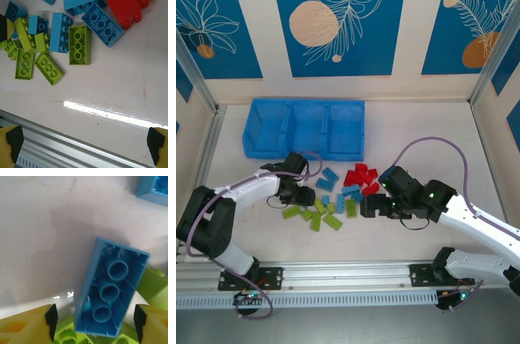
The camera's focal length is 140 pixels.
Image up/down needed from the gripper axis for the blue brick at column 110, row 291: up
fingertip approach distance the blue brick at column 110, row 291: 0.5 cm
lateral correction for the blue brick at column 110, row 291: 1.0 cm to the right
